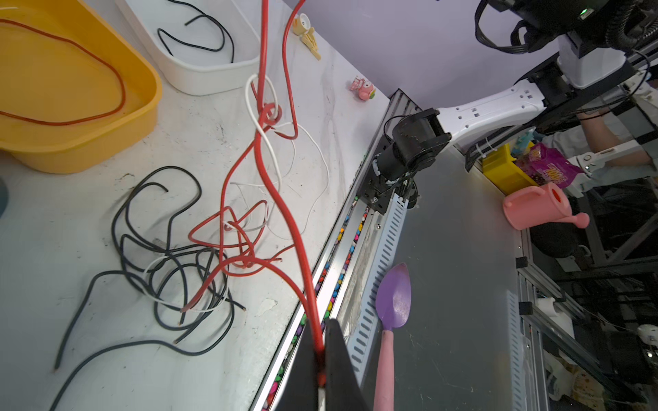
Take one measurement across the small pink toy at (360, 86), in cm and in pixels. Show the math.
Actual size ≈ 6.0 cm
Edge pixels: (352, 82), (374, 95)
Size in the image = √((374 - 352)² + (95 - 82)²) = 26 px
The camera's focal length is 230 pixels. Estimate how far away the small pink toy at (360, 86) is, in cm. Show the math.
Depth = focal length · actual size / size in the image = 230 · 6.0 / 26 = 53.1 cm
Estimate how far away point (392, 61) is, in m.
0.65
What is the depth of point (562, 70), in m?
0.30
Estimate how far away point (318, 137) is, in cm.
46.5
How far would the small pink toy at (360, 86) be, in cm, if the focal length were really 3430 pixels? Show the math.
Depth = focal length · actual size / size in the image = 3430 · 6.0 / 26 = 791.5 cm
